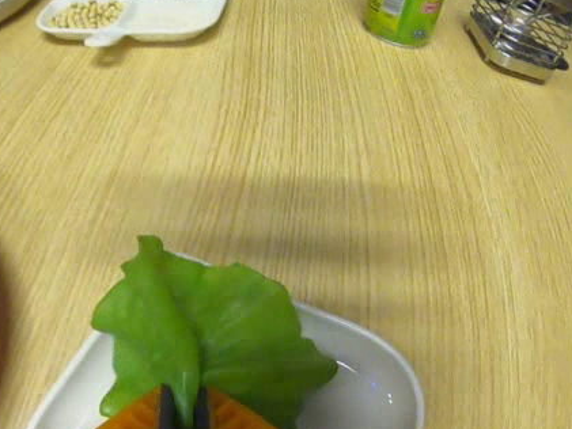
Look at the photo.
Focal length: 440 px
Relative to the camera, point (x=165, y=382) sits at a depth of 13.1 cm.
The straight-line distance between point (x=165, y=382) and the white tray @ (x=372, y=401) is 8.5 cm.
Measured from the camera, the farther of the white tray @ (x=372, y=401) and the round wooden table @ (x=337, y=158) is the round wooden table.
